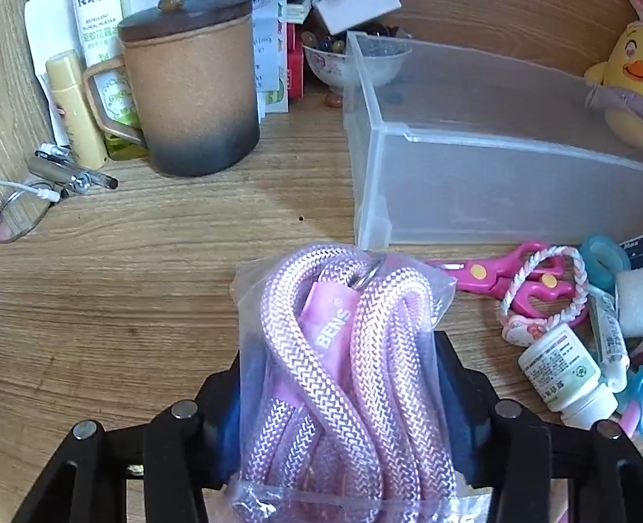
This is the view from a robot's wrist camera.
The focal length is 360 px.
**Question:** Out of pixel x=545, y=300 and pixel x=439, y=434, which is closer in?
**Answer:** pixel x=439, y=434

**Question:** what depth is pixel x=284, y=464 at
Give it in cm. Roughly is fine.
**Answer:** 7 cm

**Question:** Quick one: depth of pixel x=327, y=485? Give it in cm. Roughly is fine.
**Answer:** 7 cm

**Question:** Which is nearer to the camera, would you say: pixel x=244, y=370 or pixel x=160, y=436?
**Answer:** pixel x=160, y=436

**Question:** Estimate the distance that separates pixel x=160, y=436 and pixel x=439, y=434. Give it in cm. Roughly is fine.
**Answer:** 6 cm

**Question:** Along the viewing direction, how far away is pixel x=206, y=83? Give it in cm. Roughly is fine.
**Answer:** 18 cm

